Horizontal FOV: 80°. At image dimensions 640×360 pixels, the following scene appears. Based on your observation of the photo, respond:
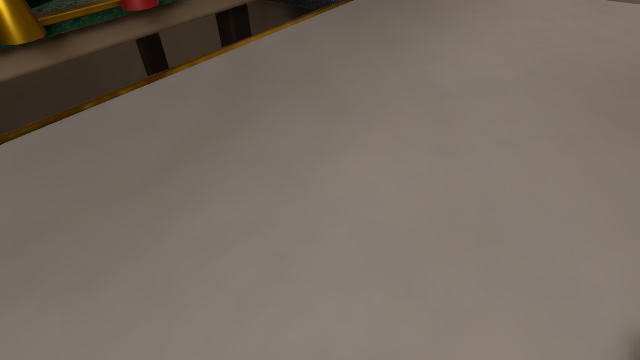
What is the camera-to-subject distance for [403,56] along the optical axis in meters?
0.53

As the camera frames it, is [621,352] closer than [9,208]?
Yes

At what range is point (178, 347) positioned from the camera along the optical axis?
21.8 cm

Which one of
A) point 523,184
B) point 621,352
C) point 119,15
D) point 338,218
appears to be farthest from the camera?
point 119,15

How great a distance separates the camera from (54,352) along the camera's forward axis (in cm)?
21.9

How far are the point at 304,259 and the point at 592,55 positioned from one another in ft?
1.63

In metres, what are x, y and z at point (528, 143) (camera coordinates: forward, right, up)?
(0.360, 0.196, 0.034)

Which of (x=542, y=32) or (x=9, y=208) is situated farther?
(x=542, y=32)

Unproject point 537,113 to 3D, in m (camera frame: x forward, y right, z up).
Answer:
(0.401, 0.228, 0.070)

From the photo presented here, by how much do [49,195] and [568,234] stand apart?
41.2 centimetres

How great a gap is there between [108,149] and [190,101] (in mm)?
111

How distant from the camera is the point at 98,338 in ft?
0.74

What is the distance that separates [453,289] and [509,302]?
0.107 ft

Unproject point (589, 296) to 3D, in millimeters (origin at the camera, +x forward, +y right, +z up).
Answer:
(234, 165, -71)

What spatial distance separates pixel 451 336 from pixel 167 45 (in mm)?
1281

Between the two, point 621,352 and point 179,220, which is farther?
point 179,220

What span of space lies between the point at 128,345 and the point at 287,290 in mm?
96

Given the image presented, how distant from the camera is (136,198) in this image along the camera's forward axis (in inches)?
12.58

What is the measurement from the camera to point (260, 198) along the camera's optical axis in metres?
0.31

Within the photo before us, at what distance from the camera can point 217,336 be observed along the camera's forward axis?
0.22 metres

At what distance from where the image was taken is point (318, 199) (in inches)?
12.22

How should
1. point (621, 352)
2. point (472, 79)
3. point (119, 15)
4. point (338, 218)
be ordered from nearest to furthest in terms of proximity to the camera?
point (621, 352), point (338, 218), point (472, 79), point (119, 15)

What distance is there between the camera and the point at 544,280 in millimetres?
244
